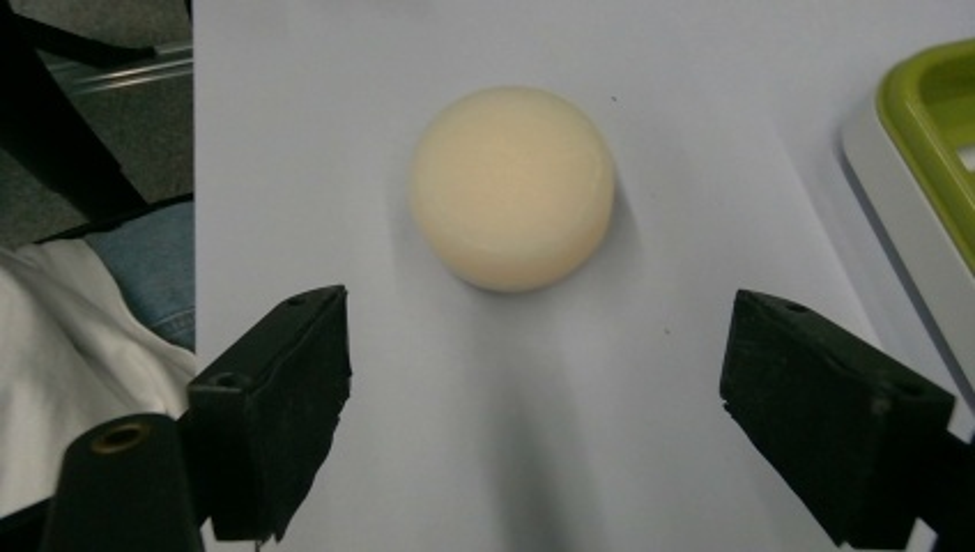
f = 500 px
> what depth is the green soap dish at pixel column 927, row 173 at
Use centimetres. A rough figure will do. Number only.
15
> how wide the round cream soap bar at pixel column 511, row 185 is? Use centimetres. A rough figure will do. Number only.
6
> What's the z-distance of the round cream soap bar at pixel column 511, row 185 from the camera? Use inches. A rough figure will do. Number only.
6
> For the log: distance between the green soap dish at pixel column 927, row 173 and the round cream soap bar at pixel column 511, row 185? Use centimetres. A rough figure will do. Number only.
12
